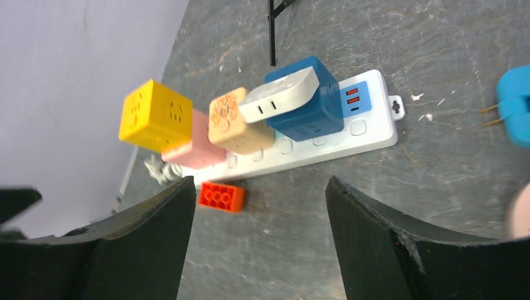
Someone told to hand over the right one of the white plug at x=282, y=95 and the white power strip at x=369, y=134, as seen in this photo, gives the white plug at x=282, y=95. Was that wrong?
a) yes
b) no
a
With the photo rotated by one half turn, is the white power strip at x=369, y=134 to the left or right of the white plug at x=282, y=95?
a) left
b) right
a
